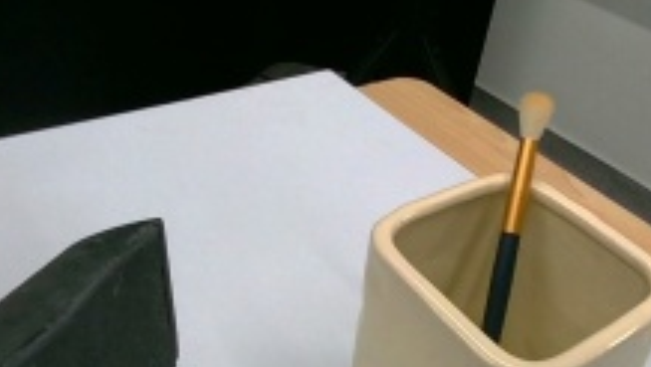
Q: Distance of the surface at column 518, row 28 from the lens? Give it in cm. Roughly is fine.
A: Approximately 164 cm.
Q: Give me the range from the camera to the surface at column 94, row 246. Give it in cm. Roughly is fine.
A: Approximately 8 cm.
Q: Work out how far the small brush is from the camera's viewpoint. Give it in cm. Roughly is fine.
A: Approximately 23 cm.
